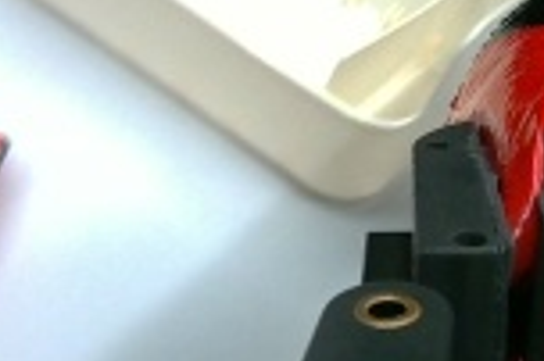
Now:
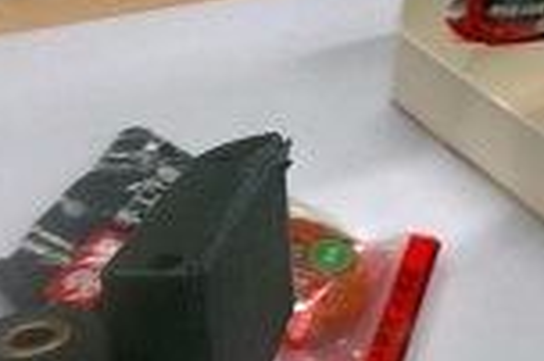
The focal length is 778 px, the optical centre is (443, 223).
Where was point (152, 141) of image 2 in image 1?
out of view
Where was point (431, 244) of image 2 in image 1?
out of view
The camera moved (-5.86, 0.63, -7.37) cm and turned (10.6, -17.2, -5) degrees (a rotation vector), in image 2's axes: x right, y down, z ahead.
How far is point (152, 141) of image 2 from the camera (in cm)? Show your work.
In image 1: out of view, so can't triangulate
Estimated depth ≈ 35.7 cm
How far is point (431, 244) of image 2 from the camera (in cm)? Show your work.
In image 1: out of view, so can't triangulate
Estimated depth ≈ 35.3 cm
